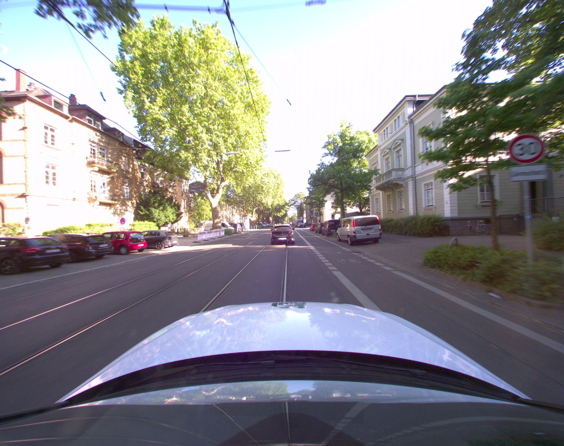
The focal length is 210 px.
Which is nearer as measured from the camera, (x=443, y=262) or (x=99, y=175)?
(x=443, y=262)

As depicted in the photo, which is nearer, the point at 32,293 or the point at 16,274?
the point at 32,293

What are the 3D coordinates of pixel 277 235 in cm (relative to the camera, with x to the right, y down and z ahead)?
(-61, 96, 1445)

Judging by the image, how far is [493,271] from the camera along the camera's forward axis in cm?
462

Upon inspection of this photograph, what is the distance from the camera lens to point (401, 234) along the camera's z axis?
17.3 m

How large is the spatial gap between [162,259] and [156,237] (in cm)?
697

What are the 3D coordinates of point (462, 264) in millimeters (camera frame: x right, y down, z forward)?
(4698, 1134, 5619)

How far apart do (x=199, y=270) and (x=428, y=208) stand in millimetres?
16902

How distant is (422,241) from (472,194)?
211 inches

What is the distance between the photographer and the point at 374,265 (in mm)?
7446

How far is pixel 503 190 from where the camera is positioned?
1401 cm

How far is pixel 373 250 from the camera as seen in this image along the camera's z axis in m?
11.0

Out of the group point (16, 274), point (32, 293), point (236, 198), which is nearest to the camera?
point (32, 293)

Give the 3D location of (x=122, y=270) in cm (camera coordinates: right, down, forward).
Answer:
(-617, 182, 797)

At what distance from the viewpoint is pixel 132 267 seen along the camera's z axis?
8.55m

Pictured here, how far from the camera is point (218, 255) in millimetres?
10871

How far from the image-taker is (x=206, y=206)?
164 feet

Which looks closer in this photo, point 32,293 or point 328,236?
point 32,293

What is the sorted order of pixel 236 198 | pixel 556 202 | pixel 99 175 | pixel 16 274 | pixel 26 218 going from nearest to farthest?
pixel 16 274
pixel 556 202
pixel 26 218
pixel 99 175
pixel 236 198

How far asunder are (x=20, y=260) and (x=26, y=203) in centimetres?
1212

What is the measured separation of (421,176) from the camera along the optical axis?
17.1m

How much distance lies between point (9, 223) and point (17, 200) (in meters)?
5.13

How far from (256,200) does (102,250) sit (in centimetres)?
5927
